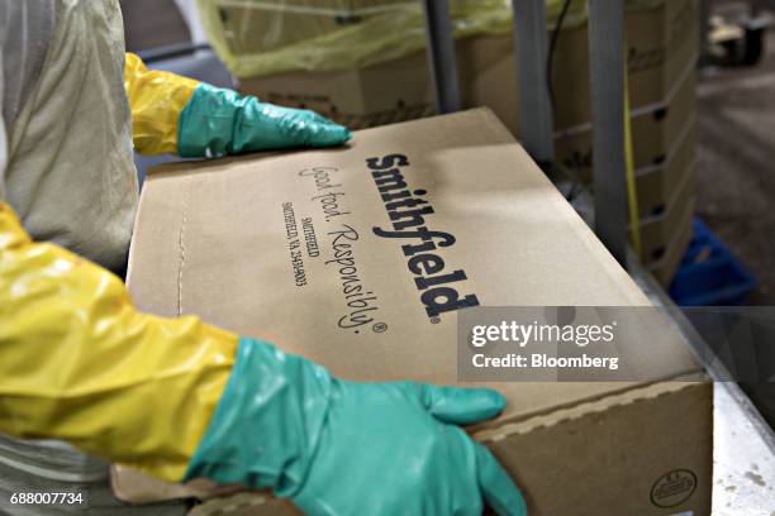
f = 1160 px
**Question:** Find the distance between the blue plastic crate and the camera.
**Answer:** 3.62m.

